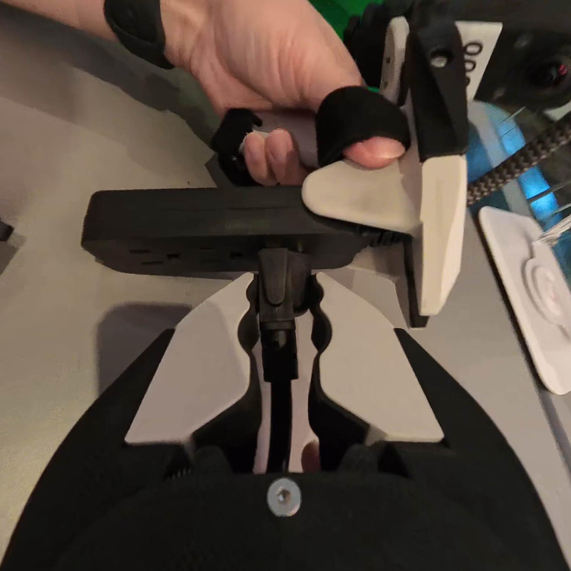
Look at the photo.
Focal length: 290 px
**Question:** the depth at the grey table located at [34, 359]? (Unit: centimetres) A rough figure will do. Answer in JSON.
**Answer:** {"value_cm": 12}

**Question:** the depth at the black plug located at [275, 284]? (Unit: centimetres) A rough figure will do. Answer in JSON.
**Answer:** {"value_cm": 12}

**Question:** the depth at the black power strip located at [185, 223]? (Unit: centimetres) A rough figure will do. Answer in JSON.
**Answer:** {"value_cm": 12}

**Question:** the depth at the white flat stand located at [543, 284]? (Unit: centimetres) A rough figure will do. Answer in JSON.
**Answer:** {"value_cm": 35}

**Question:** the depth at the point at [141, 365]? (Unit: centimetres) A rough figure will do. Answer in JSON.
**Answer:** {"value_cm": 8}

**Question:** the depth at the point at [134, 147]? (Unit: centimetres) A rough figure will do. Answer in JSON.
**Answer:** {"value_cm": 18}

